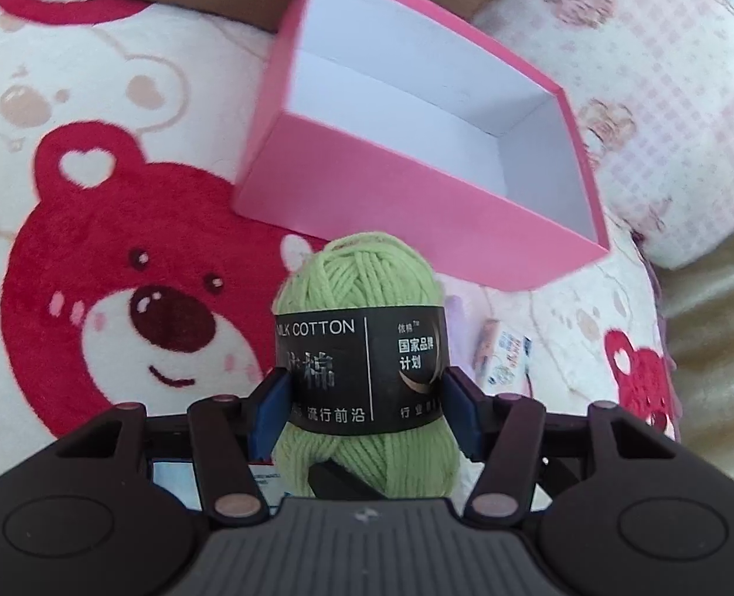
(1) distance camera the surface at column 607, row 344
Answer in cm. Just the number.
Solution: 46.9
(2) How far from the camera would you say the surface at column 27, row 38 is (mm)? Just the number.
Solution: 227
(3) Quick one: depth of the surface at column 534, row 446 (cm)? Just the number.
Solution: 8.1
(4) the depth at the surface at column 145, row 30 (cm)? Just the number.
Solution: 28.7
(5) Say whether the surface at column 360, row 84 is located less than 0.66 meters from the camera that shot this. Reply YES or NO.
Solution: YES
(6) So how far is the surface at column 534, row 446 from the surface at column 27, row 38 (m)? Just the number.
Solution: 0.419
